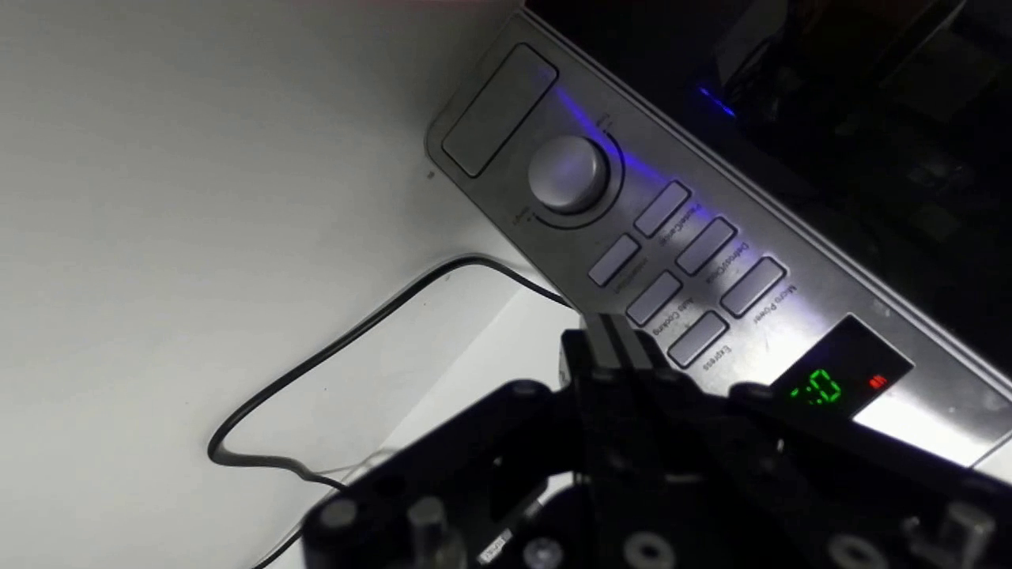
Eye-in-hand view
With y measured upward from the image's bottom edge, which of the dark display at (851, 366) or the round knob comes first when sorting by y ascending? The dark display.
If the round knob is dragged toward the dark display, which side of the round knob trails, right or left? Left.
With a horizontal ruler's zero at the left edge of the photo, which has the smaller reading, the round knob or the dark display? The round knob.
